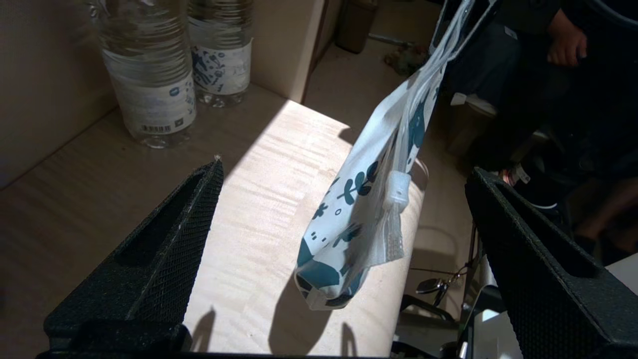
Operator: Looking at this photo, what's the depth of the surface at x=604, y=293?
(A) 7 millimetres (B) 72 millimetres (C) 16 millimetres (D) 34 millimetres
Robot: B
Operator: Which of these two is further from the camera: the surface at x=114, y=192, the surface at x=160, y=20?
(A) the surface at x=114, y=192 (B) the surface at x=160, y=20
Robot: A
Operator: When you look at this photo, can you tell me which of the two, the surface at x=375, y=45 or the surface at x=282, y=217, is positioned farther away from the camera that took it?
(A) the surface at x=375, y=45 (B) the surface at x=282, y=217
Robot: A
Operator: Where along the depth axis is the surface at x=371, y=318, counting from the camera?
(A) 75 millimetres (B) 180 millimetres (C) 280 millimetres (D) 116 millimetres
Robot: C
